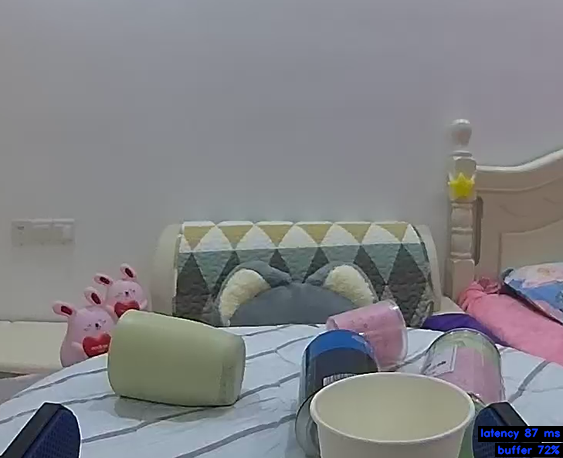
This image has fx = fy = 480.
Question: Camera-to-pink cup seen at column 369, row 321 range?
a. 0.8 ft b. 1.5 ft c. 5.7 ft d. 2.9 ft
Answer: b. 1.5 ft

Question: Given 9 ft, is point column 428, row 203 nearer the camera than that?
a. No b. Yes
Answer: b. Yes

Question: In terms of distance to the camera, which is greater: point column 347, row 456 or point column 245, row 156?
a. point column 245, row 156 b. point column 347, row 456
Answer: a. point column 245, row 156

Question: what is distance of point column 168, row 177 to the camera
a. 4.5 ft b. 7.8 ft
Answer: a. 4.5 ft

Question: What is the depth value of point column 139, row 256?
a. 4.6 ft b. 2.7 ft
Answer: a. 4.6 ft

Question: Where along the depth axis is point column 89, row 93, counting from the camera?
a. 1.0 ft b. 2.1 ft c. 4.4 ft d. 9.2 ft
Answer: c. 4.4 ft

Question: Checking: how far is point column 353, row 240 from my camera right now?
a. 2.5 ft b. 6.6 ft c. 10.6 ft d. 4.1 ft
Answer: d. 4.1 ft

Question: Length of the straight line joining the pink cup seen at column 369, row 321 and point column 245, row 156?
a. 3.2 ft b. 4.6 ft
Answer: a. 3.2 ft

